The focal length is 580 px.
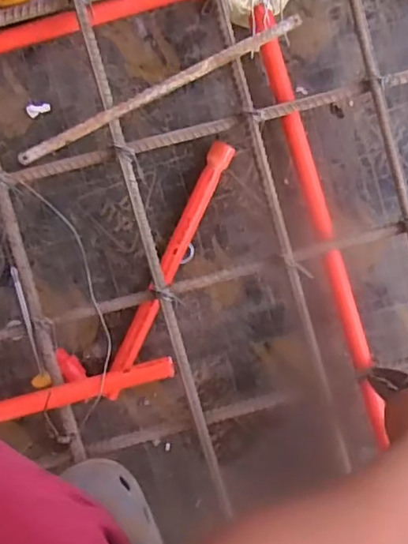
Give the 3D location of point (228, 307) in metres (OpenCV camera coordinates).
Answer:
(0.028, 0.041, 0.670)

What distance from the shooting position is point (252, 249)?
668 mm

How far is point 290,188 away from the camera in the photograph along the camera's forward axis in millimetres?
667

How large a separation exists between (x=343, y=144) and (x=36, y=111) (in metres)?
0.34

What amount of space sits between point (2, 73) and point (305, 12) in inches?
13.63

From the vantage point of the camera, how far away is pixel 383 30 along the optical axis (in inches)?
26.01

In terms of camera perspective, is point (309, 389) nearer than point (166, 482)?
Yes

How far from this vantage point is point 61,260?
658 millimetres

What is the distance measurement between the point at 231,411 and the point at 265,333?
0.323 ft

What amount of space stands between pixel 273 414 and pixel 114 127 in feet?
1.21

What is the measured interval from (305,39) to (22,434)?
21.83 inches

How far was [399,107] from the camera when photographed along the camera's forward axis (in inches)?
25.94

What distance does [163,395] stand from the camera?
671 millimetres

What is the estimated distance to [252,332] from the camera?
2.198 feet

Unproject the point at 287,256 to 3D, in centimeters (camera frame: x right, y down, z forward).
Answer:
(8.6, -1.6, 60.2)

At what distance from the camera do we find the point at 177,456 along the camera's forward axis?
0.68 meters

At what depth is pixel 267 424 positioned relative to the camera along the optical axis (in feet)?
2.25

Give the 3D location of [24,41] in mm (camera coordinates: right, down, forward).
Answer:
(-191, -244, 620)

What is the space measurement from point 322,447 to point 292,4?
0.49 meters
